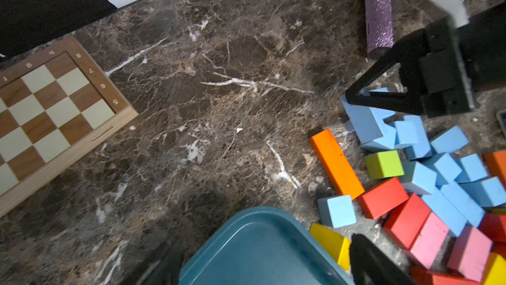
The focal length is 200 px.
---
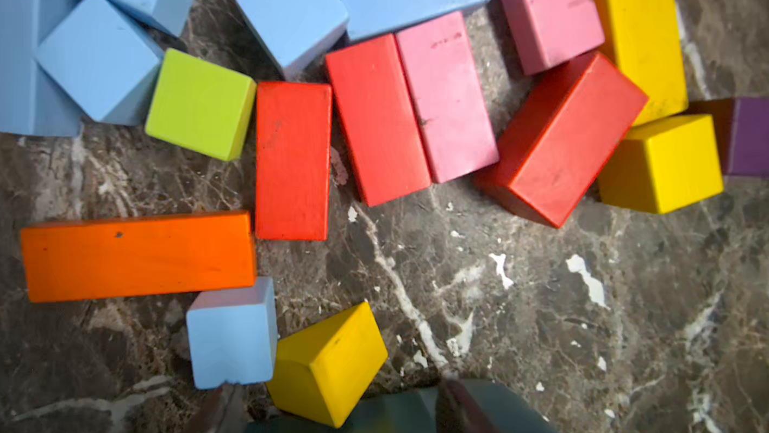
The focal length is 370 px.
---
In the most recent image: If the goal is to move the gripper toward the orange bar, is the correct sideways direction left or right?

left

